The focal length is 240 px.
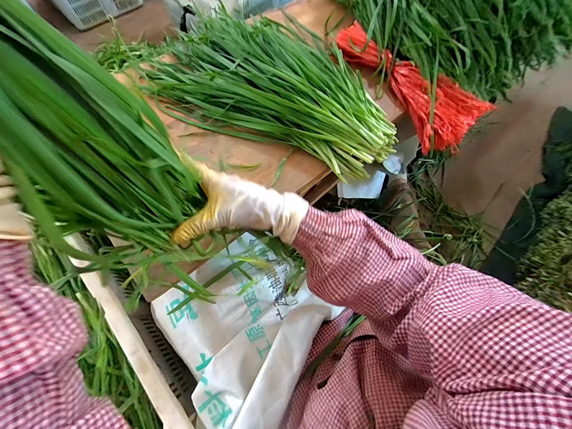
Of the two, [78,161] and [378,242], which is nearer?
[78,161]

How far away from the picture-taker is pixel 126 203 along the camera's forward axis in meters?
0.20

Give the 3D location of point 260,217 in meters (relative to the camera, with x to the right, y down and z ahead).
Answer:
(-0.029, 0.003, 0.271)

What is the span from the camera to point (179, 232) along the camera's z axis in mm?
257

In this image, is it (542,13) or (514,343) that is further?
(542,13)

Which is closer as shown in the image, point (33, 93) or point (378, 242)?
point (33, 93)

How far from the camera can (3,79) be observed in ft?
0.39

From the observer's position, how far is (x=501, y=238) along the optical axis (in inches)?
31.87

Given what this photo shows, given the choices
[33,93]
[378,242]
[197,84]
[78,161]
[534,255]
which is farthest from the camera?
[534,255]

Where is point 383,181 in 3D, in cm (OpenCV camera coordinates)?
(32.6, -11.0, 80.7)

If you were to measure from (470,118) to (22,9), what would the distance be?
545 mm

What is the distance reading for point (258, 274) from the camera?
0.47m

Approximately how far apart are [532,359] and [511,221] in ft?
2.99

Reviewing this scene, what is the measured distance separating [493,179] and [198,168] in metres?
1.07

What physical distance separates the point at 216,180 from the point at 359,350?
310 mm

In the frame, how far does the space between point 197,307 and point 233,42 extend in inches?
19.70

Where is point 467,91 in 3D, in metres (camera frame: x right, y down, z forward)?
(0.331, -0.224, 0.439)

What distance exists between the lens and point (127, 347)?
0.38 m

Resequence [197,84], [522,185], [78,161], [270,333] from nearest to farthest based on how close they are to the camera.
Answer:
1. [78,161]
2. [270,333]
3. [197,84]
4. [522,185]

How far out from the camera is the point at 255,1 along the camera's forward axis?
2.972ft

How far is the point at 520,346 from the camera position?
18.2 centimetres

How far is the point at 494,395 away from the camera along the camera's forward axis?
16.7 cm

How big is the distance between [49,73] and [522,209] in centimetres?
119.6
